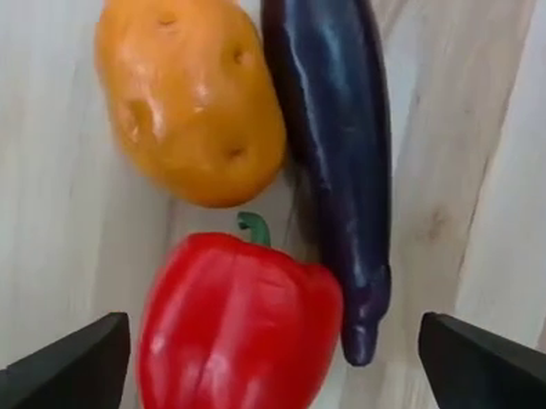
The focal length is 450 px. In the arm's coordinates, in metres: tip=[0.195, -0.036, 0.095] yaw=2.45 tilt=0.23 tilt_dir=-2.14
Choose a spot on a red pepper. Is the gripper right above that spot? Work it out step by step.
Red pepper: at (235, 340)
Spot straight below the gripper: (271, 301)
Gap right in the picture ~ -0.012 m
Gap up in the picture ~ -0.012 m
Picture right, in the arm's axes = (cos(yaw), sin(yaw)) = (cos(2.45), sin(2.45)) = (-0.770, 0.638)
Picture up, in the arm's axes = (-sin(yaw), cos(yaw)) = (-0.638, -0.770)
Move = gap right * picture right + gap up * picture up = -0.012 * (-0.770, 0.638) + (-0.012) * (-0.638, -0.770) = (0.017, 0.002) m
Target = tip + move = (0.195, -0.036) + (0.017, 0.002) = (0.212, -0.034) m
Length of the move = sqrt(0.017**2 + 0.002**2) = 0.017 m
Lined up (within 0.02 m)? 0.017 < 0.02, so yes
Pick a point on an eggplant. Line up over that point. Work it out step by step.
Eggplant: at (332, 154)
Spot straight below the gripper: (271, 301)
Gap right in the picture ~ 0.024 m
Gap up in the picture ~ 0.049 m
Picture right, in the arm's axes = (cos(yaw), sin(yaw)) = (cos(2.45), sin(2.45)) = (-0.770, 0.638)
Picture up, in the arm's axes = (-sin(yaw), cos(yaw)) = (-0.638, -0.770)
Move = gap right * picture right + gap up * picture up = 0.024 * (-0.770, 0.638) + 0.049 * (-0.638, -0.770) = (-0.050, -0.022) m
Target = tip + move = (0.195, -0.036) + (-0.050, -0.022) = (0.145, -0.058) m
Length of the move = sqrt((-0.050)**2 + (-0.022)**2) = 0.055 m
Lined up before moving (within 0.02 m)? 0.055 >= 0.02, so no
